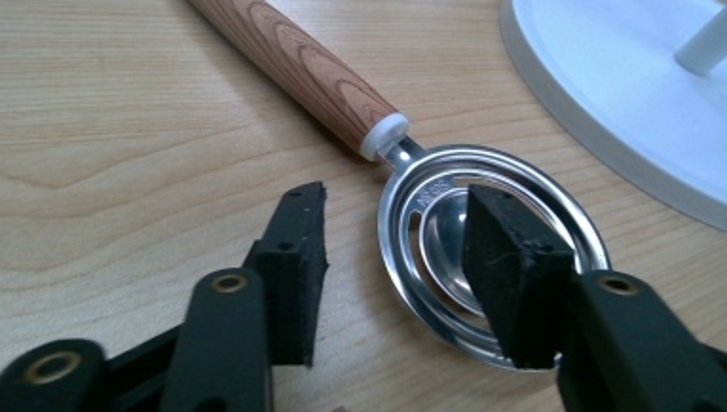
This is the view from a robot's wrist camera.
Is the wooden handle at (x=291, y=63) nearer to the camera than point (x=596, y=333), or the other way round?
Point (x=596, y=333), it seems.

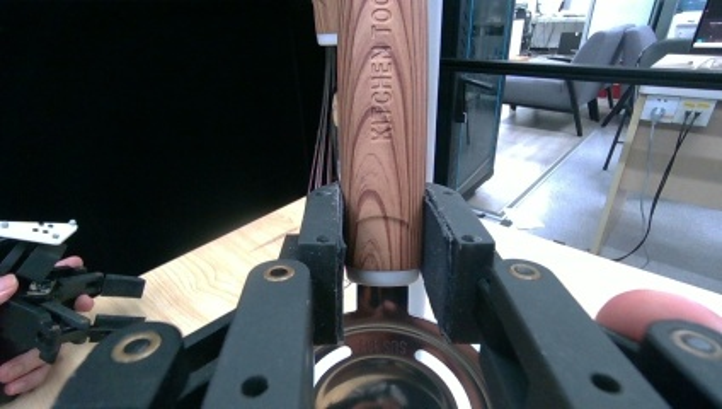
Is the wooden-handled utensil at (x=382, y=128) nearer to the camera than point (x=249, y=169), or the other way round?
The wooden-handled utensil at (x=382, y=128), it seems.

